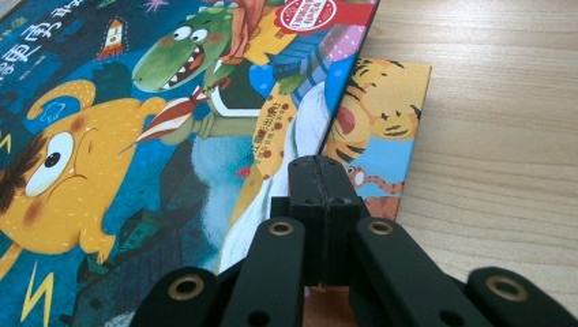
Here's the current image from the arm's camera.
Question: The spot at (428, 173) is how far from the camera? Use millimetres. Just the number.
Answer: 132

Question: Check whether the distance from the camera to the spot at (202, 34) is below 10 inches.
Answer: Yes

